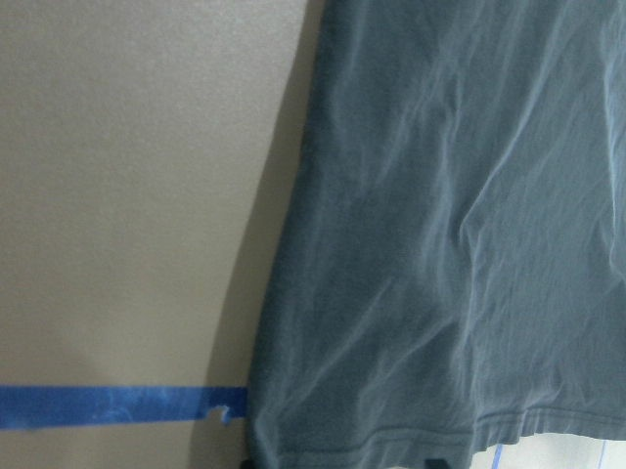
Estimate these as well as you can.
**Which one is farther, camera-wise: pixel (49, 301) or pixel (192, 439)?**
pixel (192, 439)

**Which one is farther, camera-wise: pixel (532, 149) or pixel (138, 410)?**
pixel (532, 149)

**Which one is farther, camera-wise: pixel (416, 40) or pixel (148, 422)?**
pixel (416, 40)

